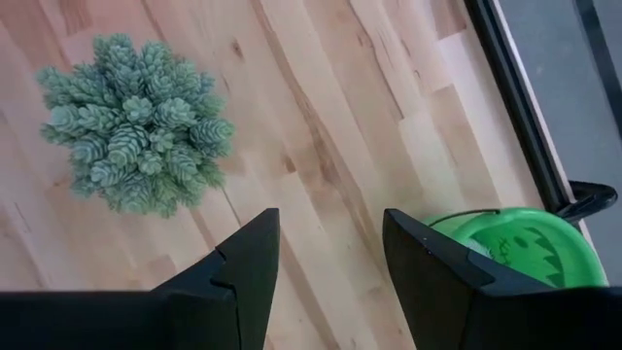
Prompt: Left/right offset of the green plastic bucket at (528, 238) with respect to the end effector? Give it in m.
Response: Right: 0.207 metres.

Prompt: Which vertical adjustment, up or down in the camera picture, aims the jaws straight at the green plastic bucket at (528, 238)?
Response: Down.

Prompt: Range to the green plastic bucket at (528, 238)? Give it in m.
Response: 0.313 metres.

